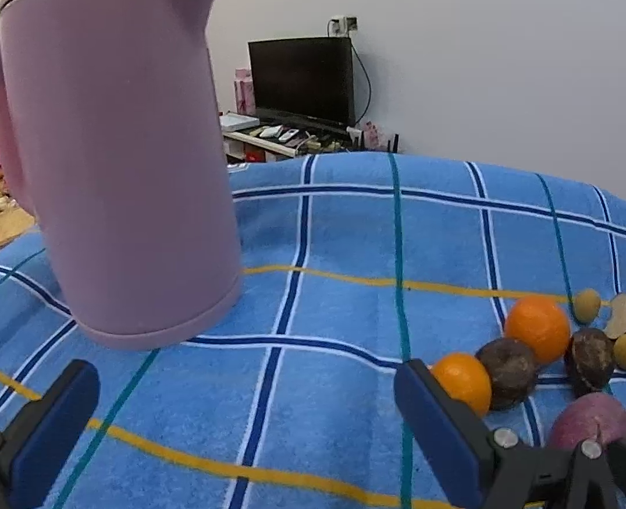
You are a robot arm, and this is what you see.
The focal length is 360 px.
How far is the surface at column 35, row 51 from me, looking through this camera? Use a full sentence. Answer: The camera is separated from the surface at column 35, row 51 by 10.8 centimetres.
What's the 3D distance the surface at column 351, row 238 to the surface at column 26, row 143? Use a full sentence. Answer: Between the surface at column 351, row 238 and the surface at column 26, row 143, the distance is 23.6 centimetres.
How far back from the lens is the surface at column 332, row 314? Use a full sentence. Answer: The range from the camera to the surface at column 332, row 314 is 22.4 centimetres.
From this vantage point, how far off is the surface at column 435, row 495? Use a full sentence. Answer: The camera sees the surface at column 435, row 495 at a depth of 12.8 centimetres.
